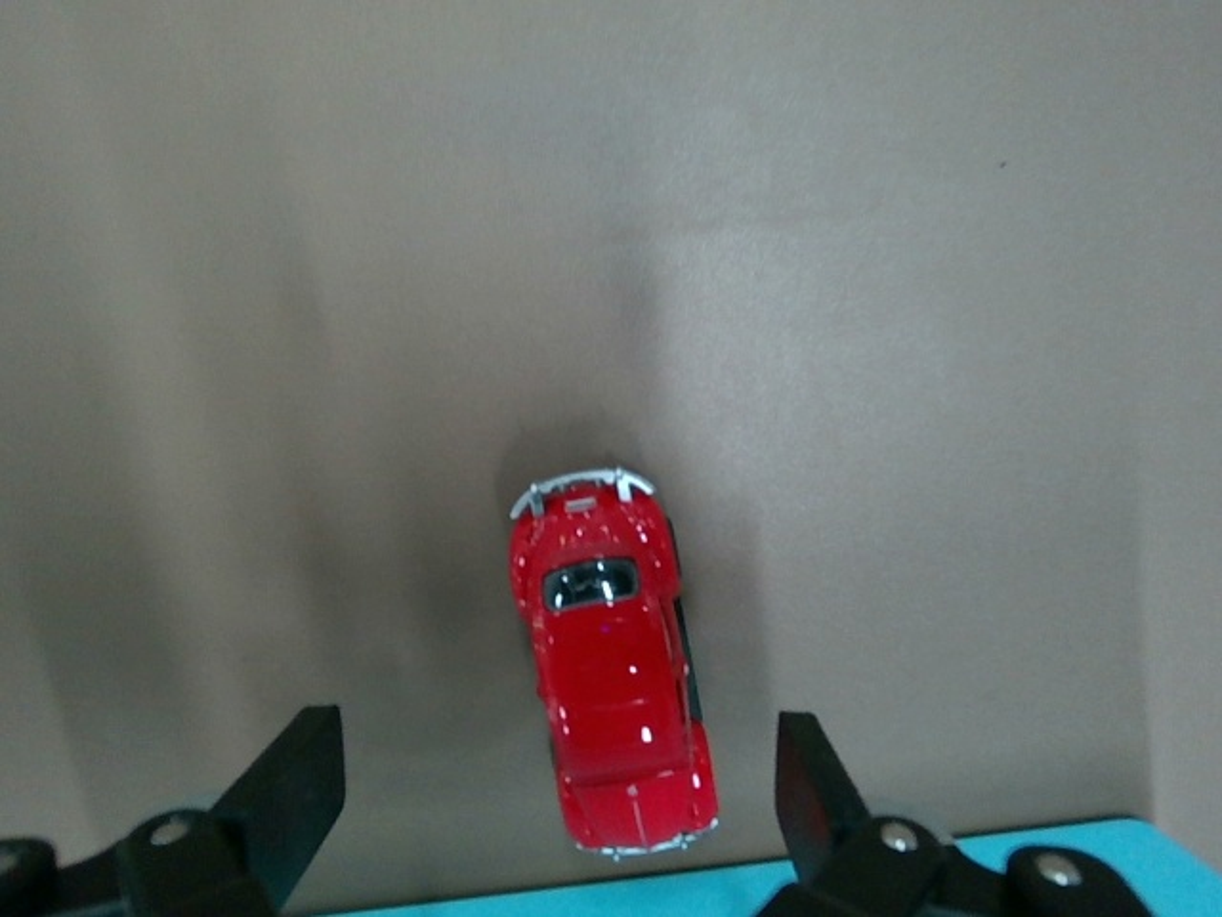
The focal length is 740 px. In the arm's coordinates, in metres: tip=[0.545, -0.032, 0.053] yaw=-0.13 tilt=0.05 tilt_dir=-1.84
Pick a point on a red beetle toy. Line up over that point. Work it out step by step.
Red beetle toy: at (611, 660)
Going straight down, the gripper lands at: (572, 683)
Gap right in the image ≈ 0.010 m
Gap up in the image ≈ 0.006 m
Image right, in the arm's axes = (cos(yaw), sin(yaw)) = (cos(-0.13), sin(-0.13)) = (0.992, -0.130)
Image up, in the arm's axes = (-sin(yaw), cos(yaw)) = (0.130, 0.992)
Move = gap right × image right + gap up × image up = 0.010 × (0.992, -0.130) + 0.006 × (0.130, 0.992) = (0.011, 0.005) m
Goal = tip + move = (0.545, -0.032) + (0.011, 0.005) = (0.556, -0.027) m
Distance to move = √(0.011² + 0.005²) = 0.012 m
Lined up already (within 0.02 m)? 0.012 < 0.02, so yes
